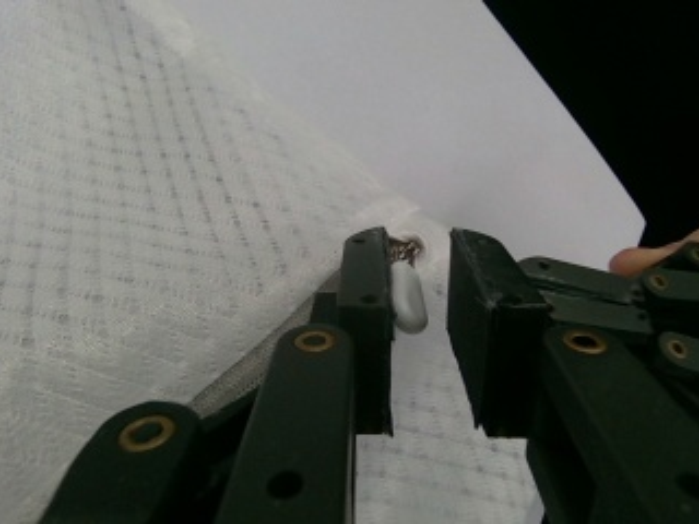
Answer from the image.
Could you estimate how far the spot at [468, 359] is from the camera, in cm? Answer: 9.0
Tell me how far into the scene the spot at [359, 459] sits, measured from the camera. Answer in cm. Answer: 15.1
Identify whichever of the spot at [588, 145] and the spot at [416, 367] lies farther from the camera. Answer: spot at [588, 145]
